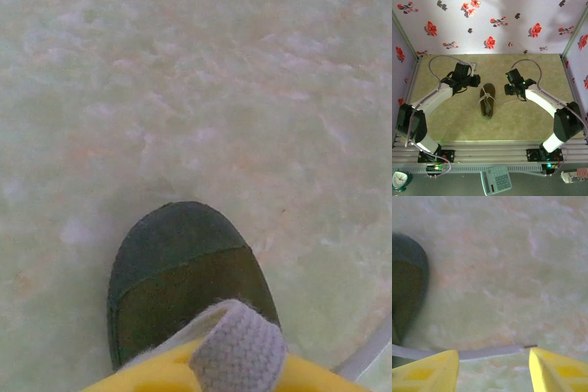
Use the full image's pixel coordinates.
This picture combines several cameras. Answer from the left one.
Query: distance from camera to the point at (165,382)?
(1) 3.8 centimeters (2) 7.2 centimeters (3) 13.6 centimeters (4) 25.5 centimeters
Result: (2)
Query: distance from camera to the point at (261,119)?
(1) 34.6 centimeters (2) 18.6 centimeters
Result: (1)
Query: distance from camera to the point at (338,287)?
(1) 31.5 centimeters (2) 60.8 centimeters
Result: (1)
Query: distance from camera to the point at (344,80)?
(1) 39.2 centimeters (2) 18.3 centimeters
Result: (1)
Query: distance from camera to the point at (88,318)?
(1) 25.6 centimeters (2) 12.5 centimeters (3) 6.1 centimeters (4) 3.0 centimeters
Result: (1)
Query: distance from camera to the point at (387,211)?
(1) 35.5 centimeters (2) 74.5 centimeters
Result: (1)
